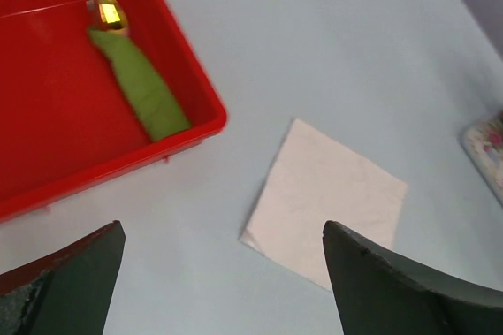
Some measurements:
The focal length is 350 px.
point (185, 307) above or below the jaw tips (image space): below
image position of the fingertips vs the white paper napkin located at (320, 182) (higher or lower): lower
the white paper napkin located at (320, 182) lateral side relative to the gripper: right
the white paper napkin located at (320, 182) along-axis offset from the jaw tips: 234 mm
